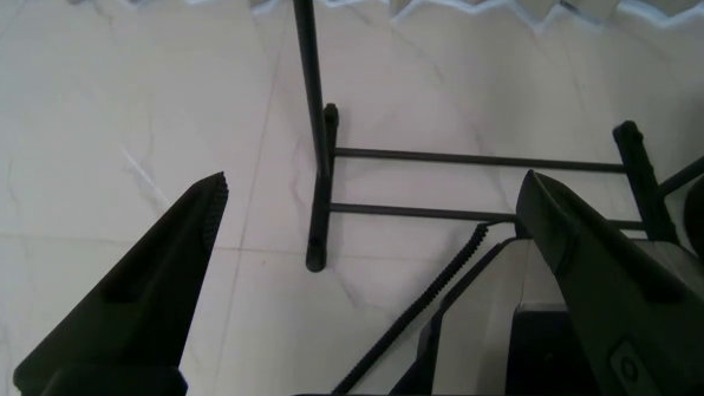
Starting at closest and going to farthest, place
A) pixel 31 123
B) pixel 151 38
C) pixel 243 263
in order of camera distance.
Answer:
1. pixel 243 263
2. pixel 31 123
3. pixel 151 38

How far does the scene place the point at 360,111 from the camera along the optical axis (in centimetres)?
94.9

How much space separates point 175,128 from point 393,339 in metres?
0.69

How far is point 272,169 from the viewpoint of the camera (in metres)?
0.87

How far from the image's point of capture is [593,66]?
1.04 m

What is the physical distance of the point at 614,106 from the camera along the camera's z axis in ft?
3.20

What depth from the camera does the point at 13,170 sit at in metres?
0.85

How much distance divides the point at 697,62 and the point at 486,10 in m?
0.57

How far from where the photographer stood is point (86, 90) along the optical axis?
37.65 inches

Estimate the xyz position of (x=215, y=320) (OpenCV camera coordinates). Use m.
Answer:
(-0.258, 0.232, 0.720)

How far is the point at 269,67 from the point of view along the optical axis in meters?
1.00

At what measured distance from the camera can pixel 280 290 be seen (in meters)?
0.75

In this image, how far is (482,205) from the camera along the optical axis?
84.3cm

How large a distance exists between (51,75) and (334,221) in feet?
2.81

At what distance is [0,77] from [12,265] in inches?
21.75

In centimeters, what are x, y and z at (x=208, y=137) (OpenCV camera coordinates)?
(-34.1, -14.3, 90.2)

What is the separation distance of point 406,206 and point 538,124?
40.4 cm

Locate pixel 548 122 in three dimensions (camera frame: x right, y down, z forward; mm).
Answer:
(481, -185, 948)

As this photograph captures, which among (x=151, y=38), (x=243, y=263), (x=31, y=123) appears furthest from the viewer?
(x=151, y=38)

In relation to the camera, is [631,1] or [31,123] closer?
[31,123]

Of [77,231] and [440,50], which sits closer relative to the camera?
[77,231]

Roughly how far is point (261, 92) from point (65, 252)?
558 mm

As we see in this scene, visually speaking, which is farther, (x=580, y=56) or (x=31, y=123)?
(x=580, y=56)
